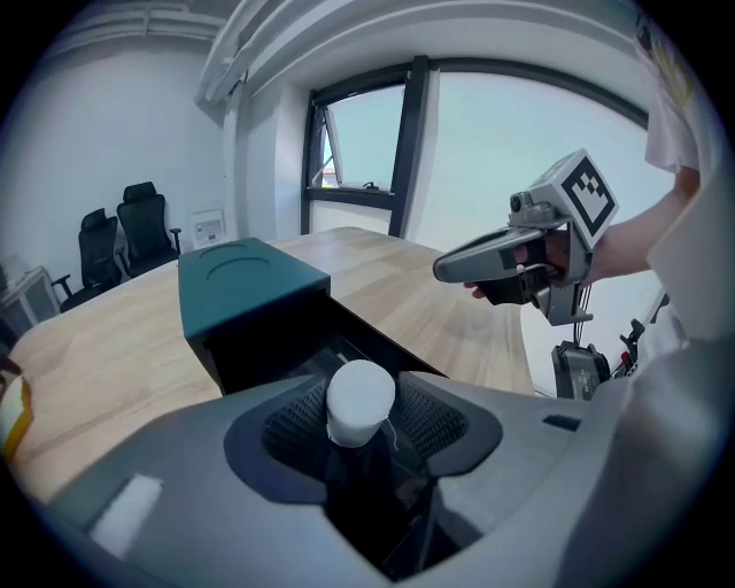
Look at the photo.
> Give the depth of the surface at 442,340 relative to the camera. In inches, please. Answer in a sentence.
The depth of the surface at 442,340 is 8.8 inches.
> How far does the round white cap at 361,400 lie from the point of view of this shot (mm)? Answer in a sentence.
The round white cap at 361,400 has a depth from the camera of 84 millimeters.
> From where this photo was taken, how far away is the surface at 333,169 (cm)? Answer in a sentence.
From the lens, the surface at 333,169 is about 143.5 centimeters away.
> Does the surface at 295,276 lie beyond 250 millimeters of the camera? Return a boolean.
false
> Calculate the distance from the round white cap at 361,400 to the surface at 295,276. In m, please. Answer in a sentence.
In the real scene, the round white cap at 361,400 and the surface at 295,276 are separated by 0.151 meters, point to point.
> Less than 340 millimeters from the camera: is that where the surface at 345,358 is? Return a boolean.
true
